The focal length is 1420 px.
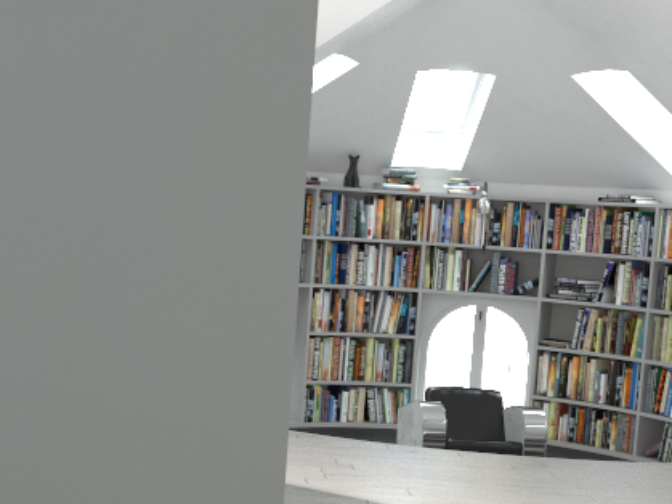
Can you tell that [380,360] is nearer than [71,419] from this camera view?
No

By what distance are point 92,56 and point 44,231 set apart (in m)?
0.42

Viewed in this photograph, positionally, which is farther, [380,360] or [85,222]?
[380,360]

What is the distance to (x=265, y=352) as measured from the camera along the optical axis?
3.33 m

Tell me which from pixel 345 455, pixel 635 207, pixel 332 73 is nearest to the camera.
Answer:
pixel 345 455

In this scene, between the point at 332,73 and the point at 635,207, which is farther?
the point at 635,207

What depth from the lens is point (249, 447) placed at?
3.33 m

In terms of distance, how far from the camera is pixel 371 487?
242 inches

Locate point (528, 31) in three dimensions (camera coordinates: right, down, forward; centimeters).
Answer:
(131, -152, 1023)

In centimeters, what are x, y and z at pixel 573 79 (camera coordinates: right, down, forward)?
(166, -122, 1052)

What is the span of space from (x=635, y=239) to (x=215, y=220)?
8158mm

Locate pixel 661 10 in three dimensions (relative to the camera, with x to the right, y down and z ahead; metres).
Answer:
(1.82, -1.36, 8.48)

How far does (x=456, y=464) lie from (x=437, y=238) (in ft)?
16.0

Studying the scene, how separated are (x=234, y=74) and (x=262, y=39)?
10 cm

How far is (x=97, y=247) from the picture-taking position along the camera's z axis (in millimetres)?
3277

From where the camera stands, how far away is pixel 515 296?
37.9 feet

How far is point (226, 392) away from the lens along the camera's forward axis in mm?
3322

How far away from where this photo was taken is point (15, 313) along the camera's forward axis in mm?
3264

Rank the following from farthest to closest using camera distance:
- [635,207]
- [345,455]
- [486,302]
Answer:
[486,302], [635,207], [345,455]

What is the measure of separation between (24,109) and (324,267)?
8224 mm

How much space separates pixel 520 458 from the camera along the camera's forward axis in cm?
724

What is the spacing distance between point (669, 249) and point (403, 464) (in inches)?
184

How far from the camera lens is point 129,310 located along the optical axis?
329 centimetres
